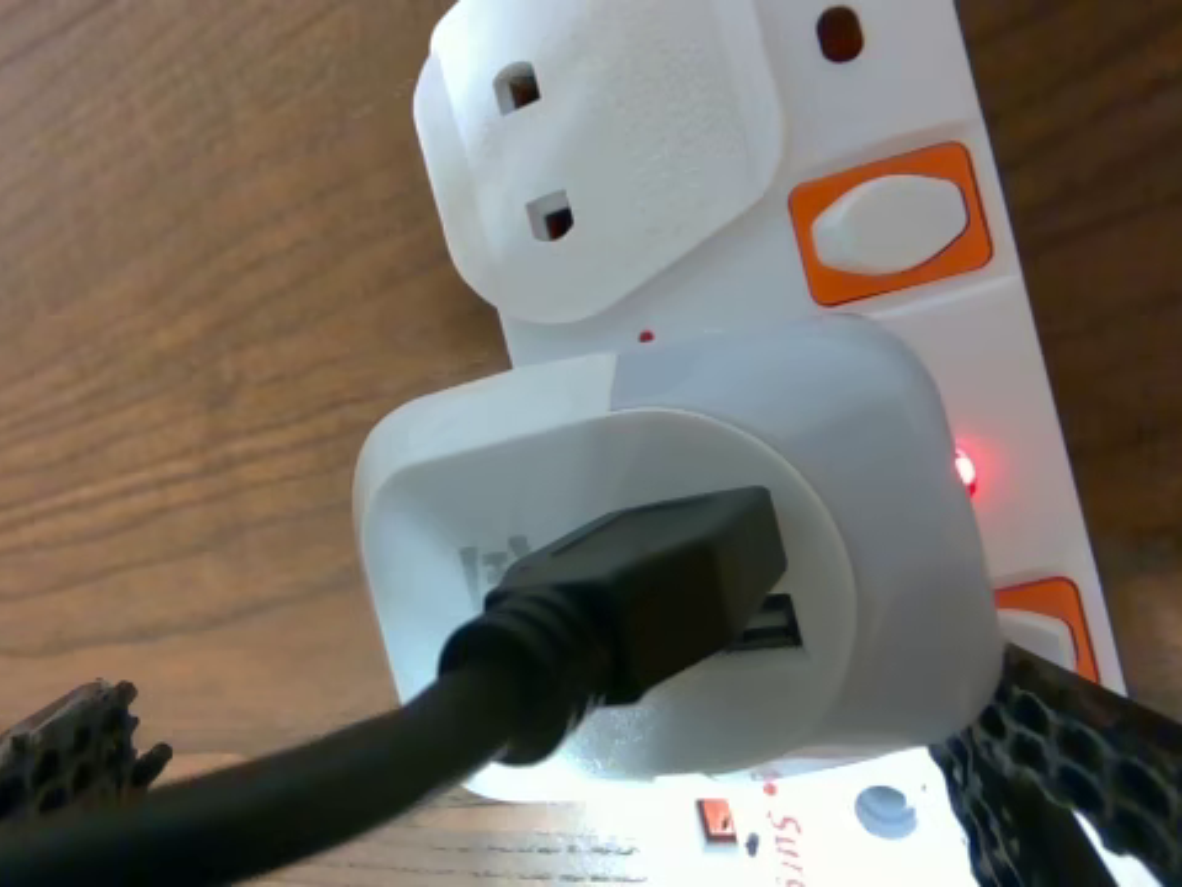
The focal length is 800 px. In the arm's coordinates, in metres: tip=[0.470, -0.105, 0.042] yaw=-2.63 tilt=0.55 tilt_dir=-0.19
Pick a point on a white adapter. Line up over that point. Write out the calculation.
White adapter: at (574, 439)
Spot straight below the gripper: (498, 732)
Gap right in the picture: about 0.013 m
Gap up in the picture: about 0.036 m
Picture right, in the arm's axes = (cos(yaw), sin(yaw)) = (cos(-2.63), sin(-2.63)) = (-0.872, -0.490)
Picture up, in the arm's axes = (-sin(yaw), cos(yaw)) = (0.490, -0.872)
Move = gap right * picture right + gap up * picture up = 0.013 * (-0.872, -0.490) + 0.036 * (0.490, -0.872) = (0.006, -0.038) m
Goal = tip + move = (0.470, -0.105) + (0.006, -0.038) = (0.476, -0.143) m
Distance to move = sqrt(0.006^2 + (-0.038)^2) = 0.038 m
Lined up already (within 0.02 m)? 0.038 >= 0.02, so no
